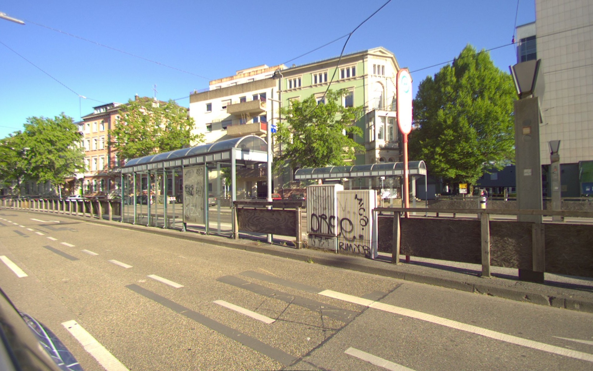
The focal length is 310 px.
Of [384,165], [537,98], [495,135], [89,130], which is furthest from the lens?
[89,130]

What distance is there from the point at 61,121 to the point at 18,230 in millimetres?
51837

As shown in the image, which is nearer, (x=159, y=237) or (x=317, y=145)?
(x=159, y=237)

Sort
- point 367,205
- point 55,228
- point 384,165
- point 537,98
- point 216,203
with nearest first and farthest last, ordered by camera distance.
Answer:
point 537,98 < point 367,205 < point 216,203 < point 55,228 < point 384,165

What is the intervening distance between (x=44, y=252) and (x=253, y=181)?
31.8 m

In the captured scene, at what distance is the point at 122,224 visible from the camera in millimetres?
13517

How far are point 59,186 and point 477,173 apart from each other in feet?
240

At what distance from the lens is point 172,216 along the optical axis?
38.1ft

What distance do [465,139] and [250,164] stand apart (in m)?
22.3

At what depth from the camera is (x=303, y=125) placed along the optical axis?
3060cm

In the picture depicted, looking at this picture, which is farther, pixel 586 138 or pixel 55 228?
pixel 586 138

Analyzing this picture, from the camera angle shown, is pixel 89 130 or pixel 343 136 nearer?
pixel 343 136

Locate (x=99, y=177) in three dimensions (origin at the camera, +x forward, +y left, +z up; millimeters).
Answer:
(55732, 34793, 1209)

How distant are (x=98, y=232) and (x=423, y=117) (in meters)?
28.4

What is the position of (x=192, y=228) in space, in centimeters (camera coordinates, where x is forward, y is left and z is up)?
(1213, 389, -166)

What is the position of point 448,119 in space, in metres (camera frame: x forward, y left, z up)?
(26.98, -13.72, 5.53)

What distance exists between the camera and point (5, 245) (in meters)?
9.16

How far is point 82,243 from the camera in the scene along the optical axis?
9274 mm

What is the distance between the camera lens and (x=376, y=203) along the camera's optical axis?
6.23 metres

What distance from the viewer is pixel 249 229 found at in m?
8.34

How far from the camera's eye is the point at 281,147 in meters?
38.0

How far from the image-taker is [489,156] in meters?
26.2

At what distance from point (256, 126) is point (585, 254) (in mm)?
35609
